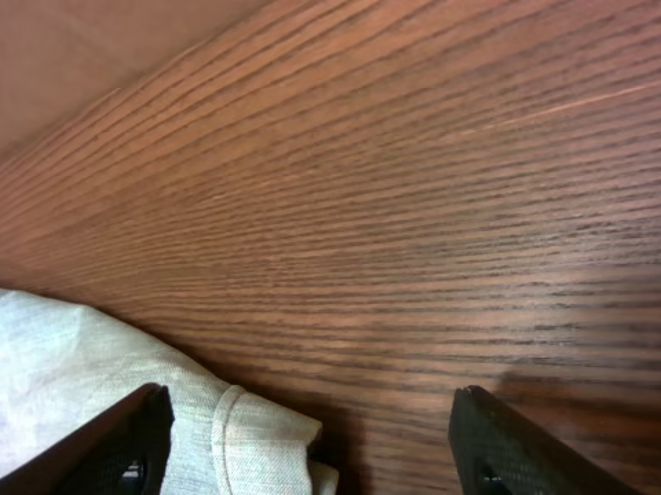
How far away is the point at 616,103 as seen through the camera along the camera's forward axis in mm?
119

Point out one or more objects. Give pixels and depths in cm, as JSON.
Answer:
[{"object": "leg hem", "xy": [245, 426], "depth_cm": 13.6}]

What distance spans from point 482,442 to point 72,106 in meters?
0.300

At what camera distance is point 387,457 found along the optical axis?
13.6 centimetres

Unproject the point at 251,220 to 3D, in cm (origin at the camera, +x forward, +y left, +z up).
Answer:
(18.1, 3.2, 1.1)

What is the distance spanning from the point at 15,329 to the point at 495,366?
0.258 metres

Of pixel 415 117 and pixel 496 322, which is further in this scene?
pixel 415 117

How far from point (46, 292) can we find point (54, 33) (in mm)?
147

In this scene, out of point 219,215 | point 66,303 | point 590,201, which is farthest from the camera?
point 66,303

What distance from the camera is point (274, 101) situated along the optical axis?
0.604ft

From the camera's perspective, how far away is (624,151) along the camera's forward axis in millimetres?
116

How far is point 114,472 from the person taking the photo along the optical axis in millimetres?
70

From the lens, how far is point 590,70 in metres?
0.123

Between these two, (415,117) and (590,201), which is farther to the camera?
(415,117)

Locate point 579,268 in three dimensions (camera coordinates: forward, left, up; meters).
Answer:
(0.118, -0.064, -0.005)

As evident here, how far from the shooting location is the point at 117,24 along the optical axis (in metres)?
0.207

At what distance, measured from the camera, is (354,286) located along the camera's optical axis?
0.151 m

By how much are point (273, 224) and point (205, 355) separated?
6.2 centimetres
